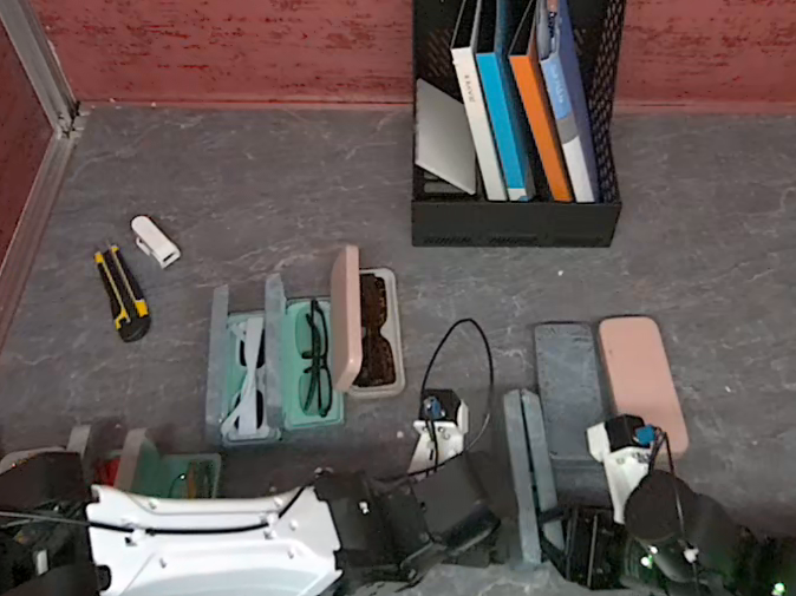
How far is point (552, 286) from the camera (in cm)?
105.1
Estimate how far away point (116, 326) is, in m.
0.99
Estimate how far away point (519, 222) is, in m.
1.04
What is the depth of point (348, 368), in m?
0.90
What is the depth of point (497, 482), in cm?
65.7
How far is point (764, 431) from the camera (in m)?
0.93
